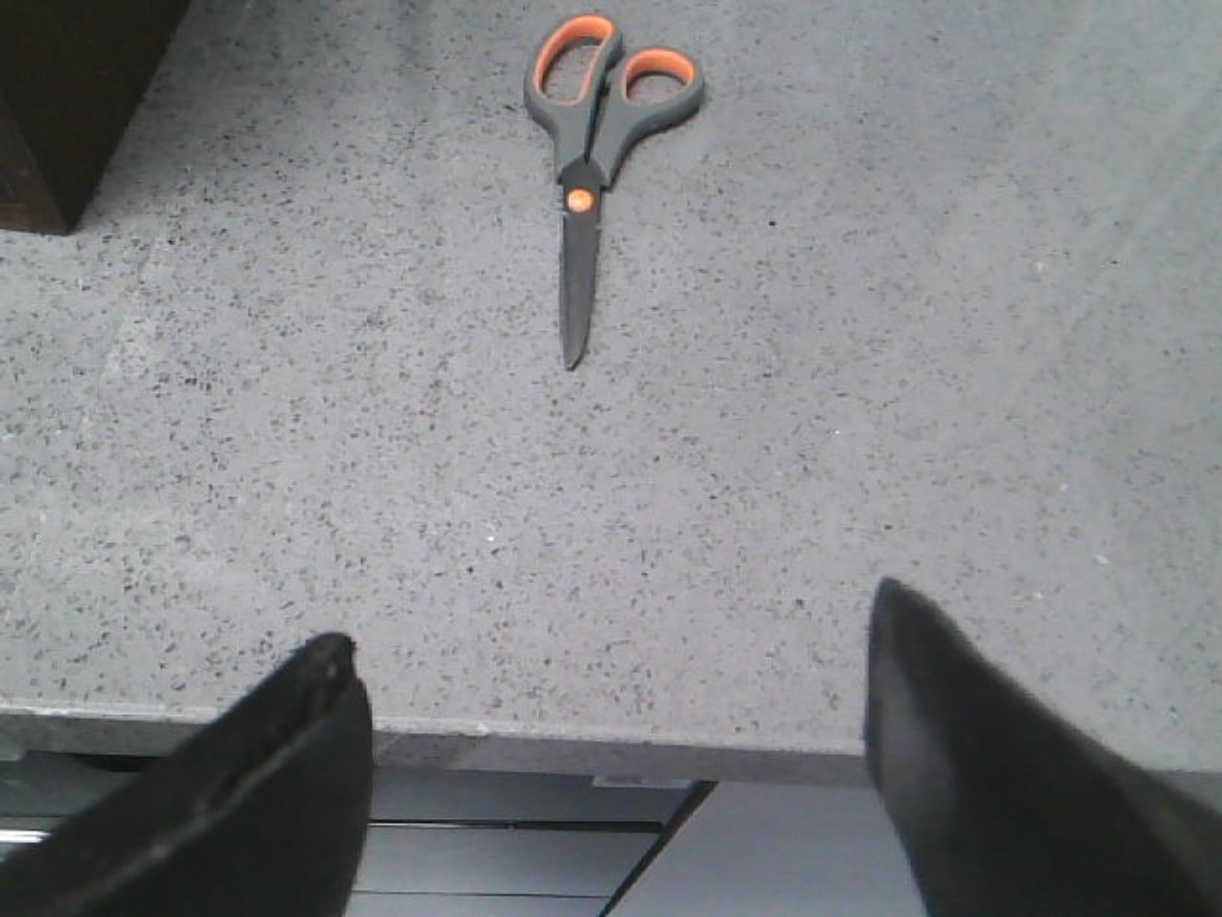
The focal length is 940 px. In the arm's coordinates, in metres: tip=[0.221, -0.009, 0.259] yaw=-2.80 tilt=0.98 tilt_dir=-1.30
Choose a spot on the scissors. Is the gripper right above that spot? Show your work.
Scissors: pixel (587, 153)
Where the gripper would land: (572, 909)
Error right in the picture ~ 0.002 m
Error up in the picture ~ 0.283 m
Picture right, in the arm's axes = (cos(yaw), sin(yaw)) = (cos(-2.80), sin(-2.80)) = (-0.942, -0.335)
Picture up, in the arm's axes = (-sin(yaw), cos(yaw)) = (0.335, -0.942)
Move = error right * picture right + error up * picture up = 0.002 * (-0.942, -0.335) + 0.283 * (0.335, -0.942) = (0.093, -0.267) m
Goal = tip + move = (0.221, -0.009) + (0.093, -0.267) = (0.314, -0.276) m
Length of the move = sqrt(0.093**2 + (-0.267)**2) = 0.283 m
Lined up (within 0.02 m)? 0.283 >= 0.02, so no
